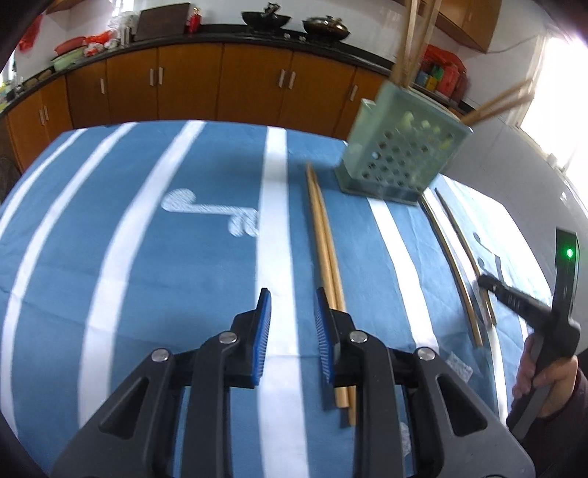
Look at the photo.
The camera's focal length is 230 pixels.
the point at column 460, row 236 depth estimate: 29.1 centimetres.
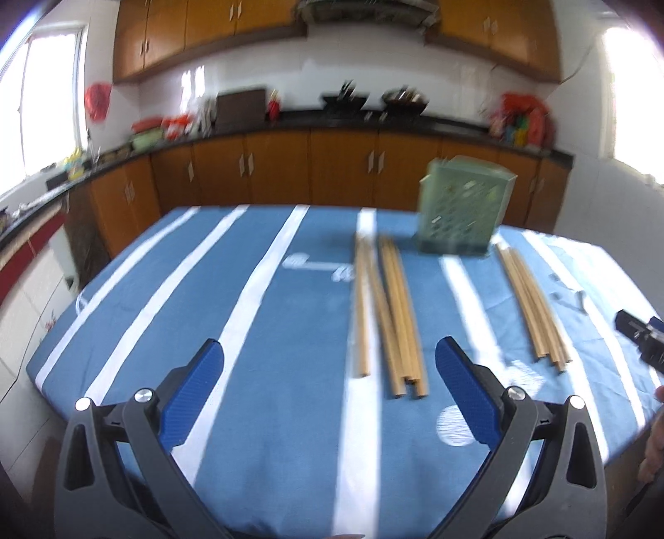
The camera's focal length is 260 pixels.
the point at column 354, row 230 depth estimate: 42.9 centimetres.
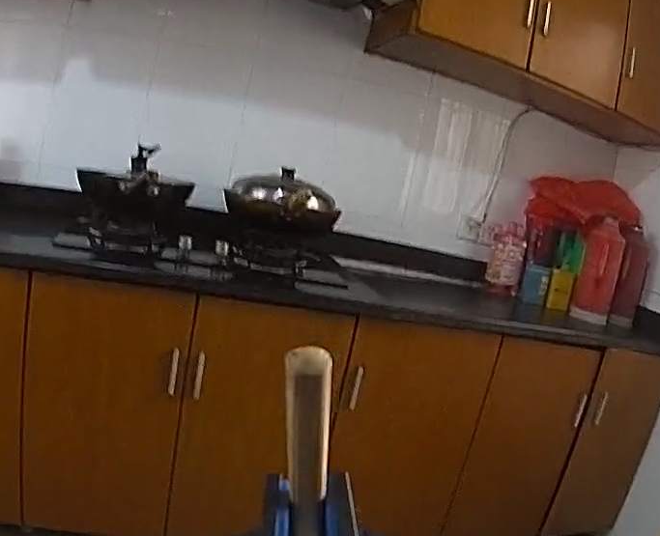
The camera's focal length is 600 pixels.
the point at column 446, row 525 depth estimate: 164.8 centimetres.
